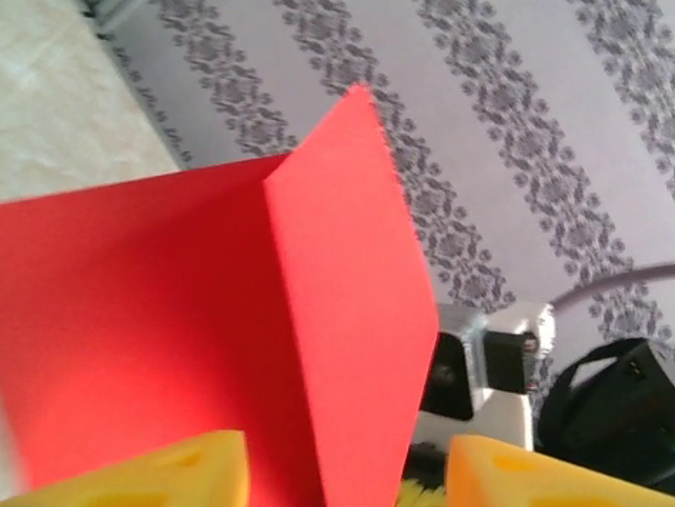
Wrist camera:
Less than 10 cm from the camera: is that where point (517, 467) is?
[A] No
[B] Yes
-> B
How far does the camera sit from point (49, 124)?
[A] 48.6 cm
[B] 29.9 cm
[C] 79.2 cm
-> A
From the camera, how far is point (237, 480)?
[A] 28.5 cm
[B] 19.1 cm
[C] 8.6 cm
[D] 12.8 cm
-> C
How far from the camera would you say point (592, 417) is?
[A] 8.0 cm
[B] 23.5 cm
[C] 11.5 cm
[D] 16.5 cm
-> B
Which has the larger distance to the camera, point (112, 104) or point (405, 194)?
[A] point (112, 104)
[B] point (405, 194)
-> B
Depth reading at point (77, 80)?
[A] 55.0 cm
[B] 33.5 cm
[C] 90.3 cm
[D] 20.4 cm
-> A
